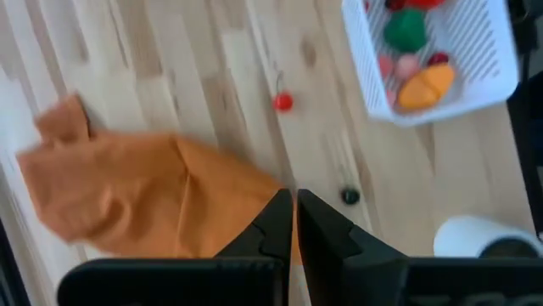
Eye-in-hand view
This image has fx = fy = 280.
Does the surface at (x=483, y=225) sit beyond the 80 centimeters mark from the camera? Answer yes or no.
no
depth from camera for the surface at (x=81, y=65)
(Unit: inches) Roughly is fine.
15 inches
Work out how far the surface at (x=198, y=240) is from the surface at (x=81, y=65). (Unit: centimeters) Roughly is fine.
28 centimeters
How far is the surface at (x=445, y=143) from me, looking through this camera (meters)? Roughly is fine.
0.38 meters
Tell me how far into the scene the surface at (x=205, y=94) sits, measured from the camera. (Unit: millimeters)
375 millimeters
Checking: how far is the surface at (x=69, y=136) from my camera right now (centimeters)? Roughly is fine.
35 centimeters
